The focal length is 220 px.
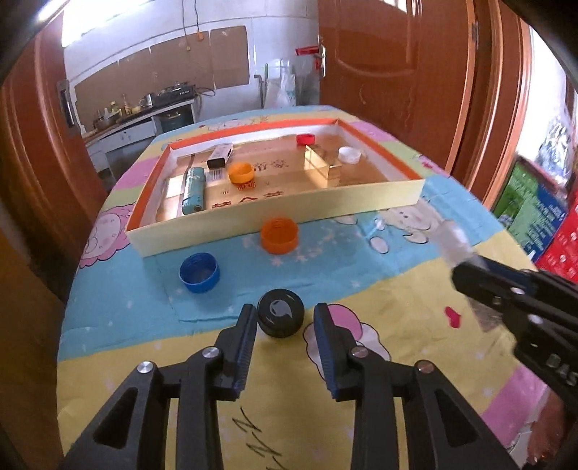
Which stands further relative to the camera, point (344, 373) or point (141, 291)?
point (141, 291)

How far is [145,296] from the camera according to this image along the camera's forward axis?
0.488ft

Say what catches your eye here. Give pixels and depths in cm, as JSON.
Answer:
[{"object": "shallow tray", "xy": [289, 213], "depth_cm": 18.7}]

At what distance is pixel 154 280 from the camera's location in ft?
0.524

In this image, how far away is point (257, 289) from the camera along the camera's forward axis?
0.506ft

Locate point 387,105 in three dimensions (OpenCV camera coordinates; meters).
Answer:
(0.358, -0.529, 0.607)

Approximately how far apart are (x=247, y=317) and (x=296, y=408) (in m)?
0.059

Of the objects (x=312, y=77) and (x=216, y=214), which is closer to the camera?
(x=216, y=214)

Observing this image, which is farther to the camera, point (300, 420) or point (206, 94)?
point (206, 94)

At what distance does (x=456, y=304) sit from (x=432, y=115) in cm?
61.8

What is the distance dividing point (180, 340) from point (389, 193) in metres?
0.220

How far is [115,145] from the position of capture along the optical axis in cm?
121.3

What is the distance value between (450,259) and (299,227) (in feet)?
0.415

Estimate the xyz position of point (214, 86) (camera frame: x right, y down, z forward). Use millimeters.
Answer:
(-686, -1553, 1569)

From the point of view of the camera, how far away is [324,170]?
0.247 meters

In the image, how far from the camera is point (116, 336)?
123mm

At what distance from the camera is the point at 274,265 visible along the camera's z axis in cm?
16.8

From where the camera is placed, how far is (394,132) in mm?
638
